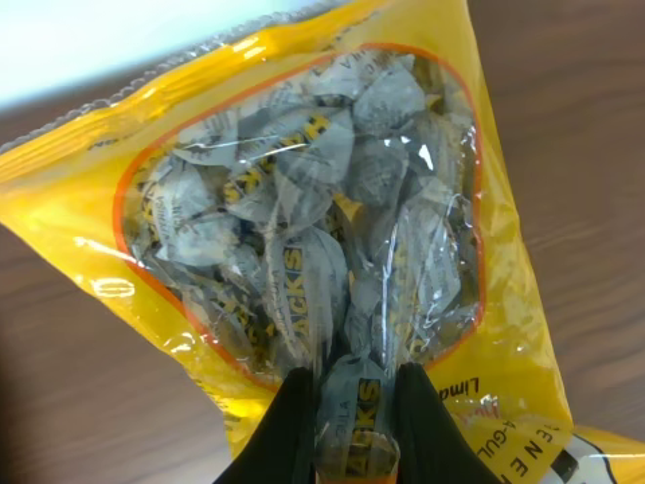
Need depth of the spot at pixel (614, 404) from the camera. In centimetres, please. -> 31.7 centimetres
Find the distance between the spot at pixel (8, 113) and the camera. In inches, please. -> 14.8 inches
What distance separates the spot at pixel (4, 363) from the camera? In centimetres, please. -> 35.6 centimetres
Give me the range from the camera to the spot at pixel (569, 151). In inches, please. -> 13.2 inches
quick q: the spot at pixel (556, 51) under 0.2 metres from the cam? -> nope
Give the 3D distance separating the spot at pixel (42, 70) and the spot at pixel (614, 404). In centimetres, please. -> 50.6 centimetres
